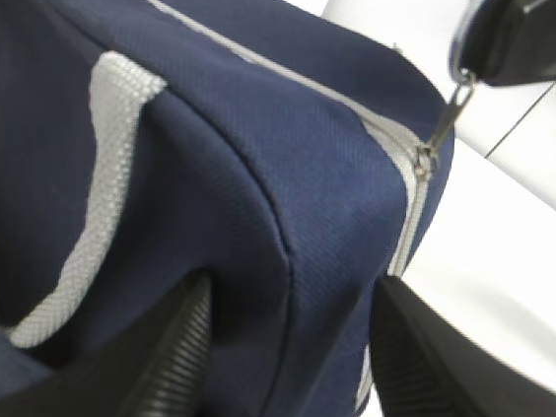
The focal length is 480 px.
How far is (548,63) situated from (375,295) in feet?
0.23

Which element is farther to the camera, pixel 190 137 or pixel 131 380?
pixel 190 137

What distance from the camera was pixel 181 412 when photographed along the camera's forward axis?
9.6cm

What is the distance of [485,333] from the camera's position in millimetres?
445

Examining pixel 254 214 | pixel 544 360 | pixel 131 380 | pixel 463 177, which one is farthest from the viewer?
pixel 463 177

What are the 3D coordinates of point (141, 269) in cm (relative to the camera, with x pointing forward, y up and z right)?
(13.3, -1.7, -3.7)

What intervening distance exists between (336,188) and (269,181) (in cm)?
1.8

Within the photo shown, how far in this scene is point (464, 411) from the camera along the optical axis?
6.7 centimetres

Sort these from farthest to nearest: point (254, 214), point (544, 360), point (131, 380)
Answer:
point (544, 360), point (254, 214), point (131, 380)

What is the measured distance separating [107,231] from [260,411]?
2.40 inches

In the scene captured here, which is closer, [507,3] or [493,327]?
[507,3]

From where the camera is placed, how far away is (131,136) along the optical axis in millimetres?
113

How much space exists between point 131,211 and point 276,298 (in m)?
0.05

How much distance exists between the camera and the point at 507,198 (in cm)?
65.3

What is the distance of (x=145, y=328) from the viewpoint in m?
0.09

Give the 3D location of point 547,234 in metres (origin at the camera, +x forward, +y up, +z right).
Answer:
(0.625, -0.033, 0.348)

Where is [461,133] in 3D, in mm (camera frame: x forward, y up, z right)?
(751, 117, 286)

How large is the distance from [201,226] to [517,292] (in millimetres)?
484

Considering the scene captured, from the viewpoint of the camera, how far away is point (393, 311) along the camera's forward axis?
0.337 ft

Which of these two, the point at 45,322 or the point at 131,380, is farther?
the point at 45,322

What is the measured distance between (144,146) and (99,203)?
19 mm

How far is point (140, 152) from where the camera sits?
0.382ft

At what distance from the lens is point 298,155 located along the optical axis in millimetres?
111
